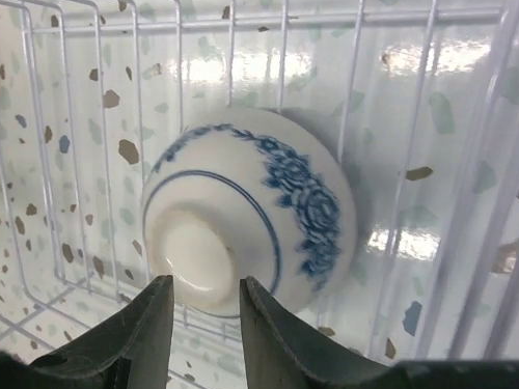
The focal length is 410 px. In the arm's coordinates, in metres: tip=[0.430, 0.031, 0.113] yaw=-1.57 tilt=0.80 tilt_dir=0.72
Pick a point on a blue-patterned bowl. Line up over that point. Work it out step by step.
Blue-patterned bowl: at (247, 197)
Going straight down, the gripper lands at: (235, 266)
Gap right in the image: about -0.001 m
Gap up in the image: about 0.026 m
Image right, in the arm's axes = (cos(yaw), sin(yaw)) = (cos(-1.57), sin(-1.57)) = (0.001, -1.000)
Image up, in the arm's axes = (-sin(yaw), cos(yaw)) = (1.000, 0.001)
Move = gap right * image right + gap up * image up = -0.001 * (0.001, -1.000) + 0.026 * (1.000, 0.001) = (0.026, 0.001) m
Target = tip + move = (0.430, 0.031) + (0.026, 0.001) = (0.456, 0.032) m
Distance to move = sqrt(0.026^2 + 0.001^2) = 0.026 m
Lined up before the move (within 0.02 m)? 0.026 >= 0.02, so no
